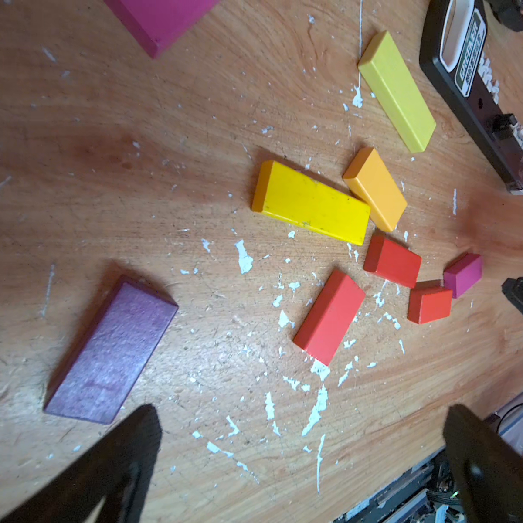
how far do the fingers have to go forward to get to the long yellow block at (291, 197)
Answer:
112 mm.
how far do the fingers have to go forward to get to the purple block at (99, 371)
Answer:
32 mm.
how far do the fingers have to go forward to get to the red block at (331, 314)
Answer:
109 mm.
Find the gripper displacement, left-right and up-down in the camera view, that aligns it with the long yellow block at (291, 197).
Answer:
Left by 5 mm / up by 36 mm.
Gripper needs to go left or right to reach the purple block at (99, 371)?
Answer:
Left.
How far do I shift left or right to line up with the red block at (331, 314)?
Answer:
Right by 23 mm.
